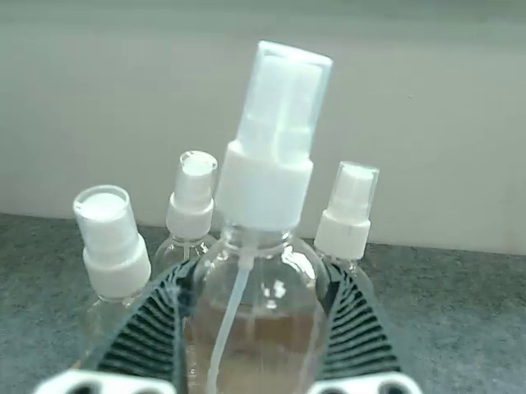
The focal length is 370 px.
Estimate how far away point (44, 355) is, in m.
0.243
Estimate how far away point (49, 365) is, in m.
0.235
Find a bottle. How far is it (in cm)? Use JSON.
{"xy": [340, 241], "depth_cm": 16.2}
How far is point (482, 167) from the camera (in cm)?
36.2
